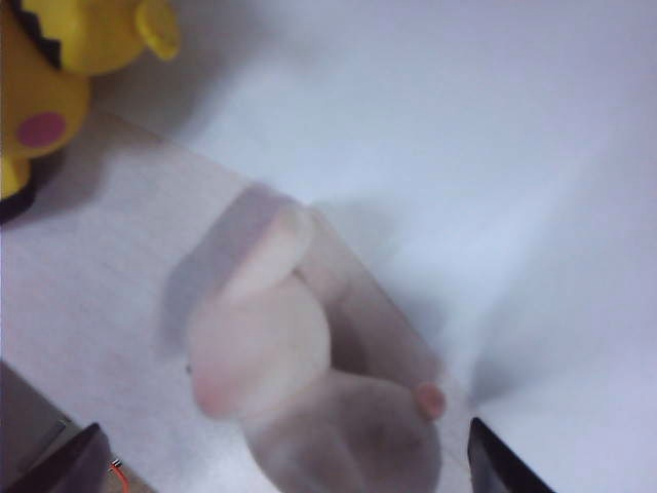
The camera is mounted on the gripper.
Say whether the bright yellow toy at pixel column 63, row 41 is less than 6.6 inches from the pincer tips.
yep
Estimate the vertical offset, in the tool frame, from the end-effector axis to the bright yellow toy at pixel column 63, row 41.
up: 2.8 inches
